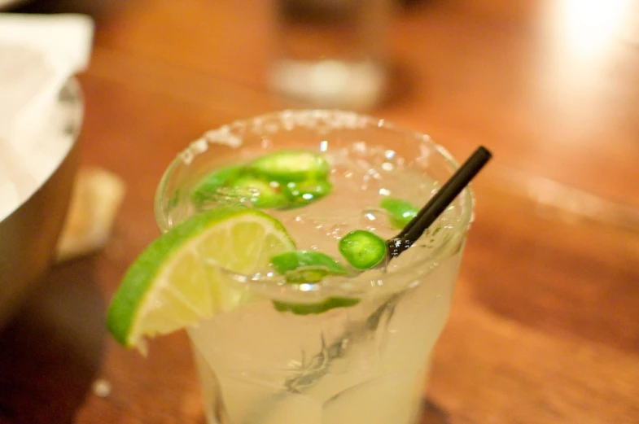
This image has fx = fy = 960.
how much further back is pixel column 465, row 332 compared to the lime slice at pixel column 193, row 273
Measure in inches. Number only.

3.1

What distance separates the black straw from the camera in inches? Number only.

10.0

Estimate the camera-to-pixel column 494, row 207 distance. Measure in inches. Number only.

14.3

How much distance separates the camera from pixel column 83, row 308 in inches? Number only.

12.6

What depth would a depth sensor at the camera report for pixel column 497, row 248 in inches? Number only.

13.6

